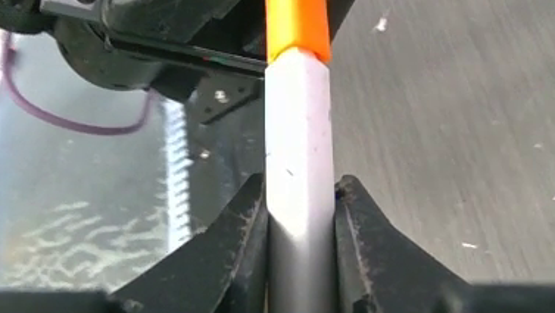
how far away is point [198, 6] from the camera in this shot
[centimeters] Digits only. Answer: 15.1
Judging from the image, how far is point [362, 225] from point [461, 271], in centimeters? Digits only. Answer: 28.9
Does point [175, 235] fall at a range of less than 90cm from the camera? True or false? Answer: true
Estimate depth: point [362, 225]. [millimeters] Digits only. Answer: 107
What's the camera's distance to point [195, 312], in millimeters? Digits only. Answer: 72
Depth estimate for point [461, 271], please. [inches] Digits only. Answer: 14.8
